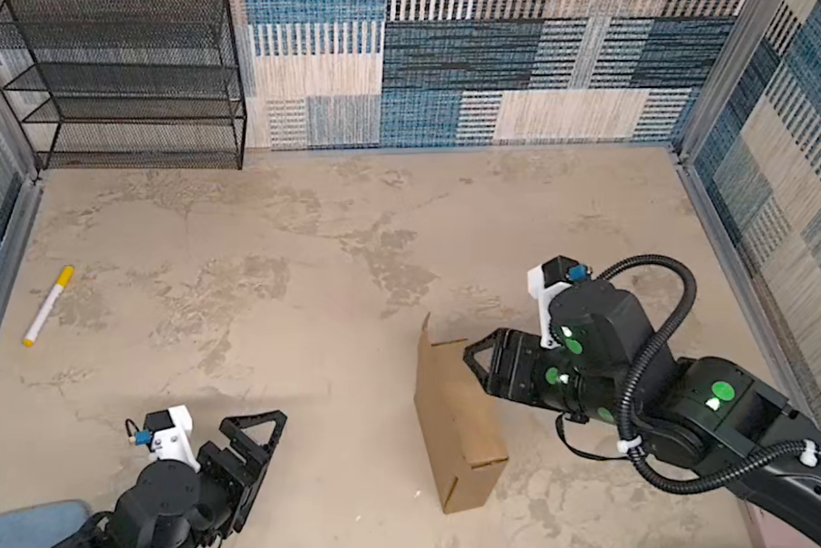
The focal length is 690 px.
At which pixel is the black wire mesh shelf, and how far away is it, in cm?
(107, 64), 112.6 cm
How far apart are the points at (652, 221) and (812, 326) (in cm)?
27.4
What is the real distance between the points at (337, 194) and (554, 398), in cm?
62.4
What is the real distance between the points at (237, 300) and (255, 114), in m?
0.351
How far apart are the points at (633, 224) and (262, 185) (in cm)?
63.1
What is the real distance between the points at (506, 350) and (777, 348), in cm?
63.9
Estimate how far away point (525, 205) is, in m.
1.169
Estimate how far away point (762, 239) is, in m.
1.088
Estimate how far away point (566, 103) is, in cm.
122.7
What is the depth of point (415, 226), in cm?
112.7
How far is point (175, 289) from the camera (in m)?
1.061
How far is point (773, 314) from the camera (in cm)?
106.6
